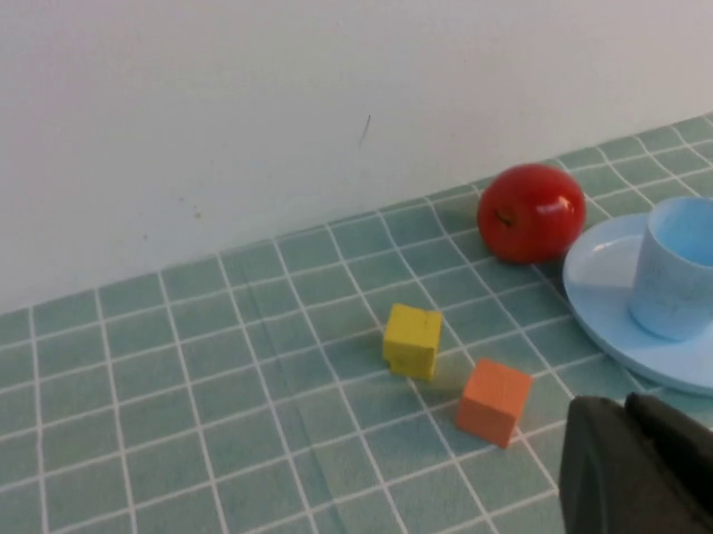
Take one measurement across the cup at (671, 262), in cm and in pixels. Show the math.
Actual size ≈ 10.6 cm
Edges: (671, 198), (671, 339)
Size in pixels = 339 - 198 = 141 px
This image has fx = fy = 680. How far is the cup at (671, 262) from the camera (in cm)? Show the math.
Distance from the camera = focal length * actual size / size in pixels = 680 * 10.6 / 141 = 51.1 cm
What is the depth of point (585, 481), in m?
0.102
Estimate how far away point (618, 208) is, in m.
0.650
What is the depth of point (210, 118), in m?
0.522
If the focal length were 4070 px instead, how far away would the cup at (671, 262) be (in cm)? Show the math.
Distance from the camera = focal length * actual size / size in pixels = 4070 * 10.6 / 141 = 306.0 cm
